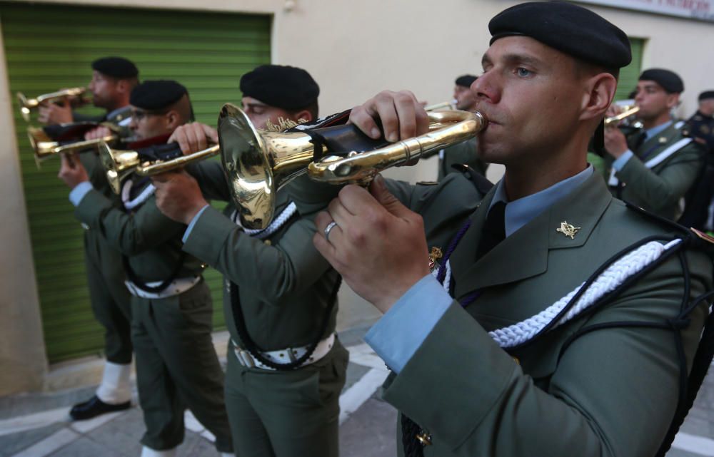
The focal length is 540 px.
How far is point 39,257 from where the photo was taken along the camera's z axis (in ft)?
13.8

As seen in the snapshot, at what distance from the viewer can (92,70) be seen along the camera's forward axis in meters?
4.12

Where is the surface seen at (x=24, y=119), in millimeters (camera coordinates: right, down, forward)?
(-2462, -809, 4008)

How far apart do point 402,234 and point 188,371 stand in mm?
2391

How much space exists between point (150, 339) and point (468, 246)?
2371 millimetres

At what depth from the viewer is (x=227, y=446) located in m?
3.03

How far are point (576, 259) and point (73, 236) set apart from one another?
4197 mm

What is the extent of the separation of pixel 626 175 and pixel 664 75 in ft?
4.10

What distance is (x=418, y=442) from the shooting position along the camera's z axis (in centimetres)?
126

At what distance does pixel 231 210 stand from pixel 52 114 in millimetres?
2138

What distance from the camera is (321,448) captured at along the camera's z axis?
2236mm

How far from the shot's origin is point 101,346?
4547mm

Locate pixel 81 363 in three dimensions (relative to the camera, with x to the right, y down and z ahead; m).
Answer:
(-2.25, 1.11, 4.41)

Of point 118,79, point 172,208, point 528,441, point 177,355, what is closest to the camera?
point 528,441

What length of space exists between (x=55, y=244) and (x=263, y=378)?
2.89 meters

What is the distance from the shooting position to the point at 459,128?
110 cm

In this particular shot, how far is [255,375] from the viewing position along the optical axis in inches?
88.7

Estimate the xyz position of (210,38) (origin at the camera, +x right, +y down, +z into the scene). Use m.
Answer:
(-1.19, -1.55, 4.41)

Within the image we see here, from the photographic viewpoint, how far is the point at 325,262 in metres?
2.10

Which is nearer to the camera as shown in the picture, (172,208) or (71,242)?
(172,208)

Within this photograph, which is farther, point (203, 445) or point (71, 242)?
point (71, 242)

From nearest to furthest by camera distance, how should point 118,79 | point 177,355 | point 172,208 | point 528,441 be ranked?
point 528,441 → point 172,208 → point 177,355 → point 118,79
